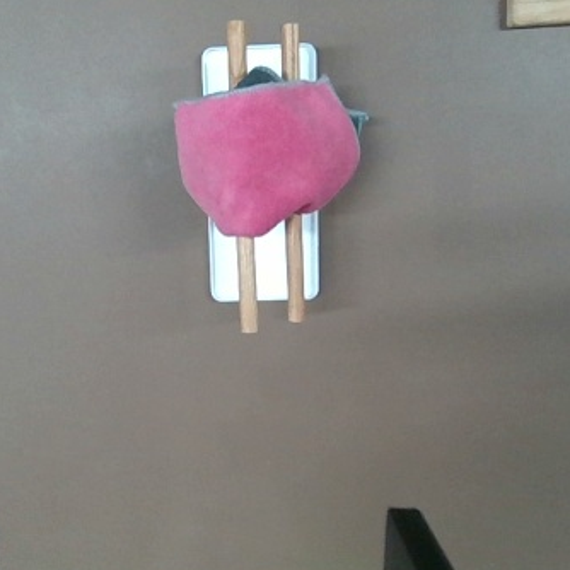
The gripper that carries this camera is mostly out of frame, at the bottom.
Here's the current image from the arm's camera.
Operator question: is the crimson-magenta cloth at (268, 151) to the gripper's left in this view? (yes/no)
no
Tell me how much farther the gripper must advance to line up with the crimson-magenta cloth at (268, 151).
about 34.4 cm
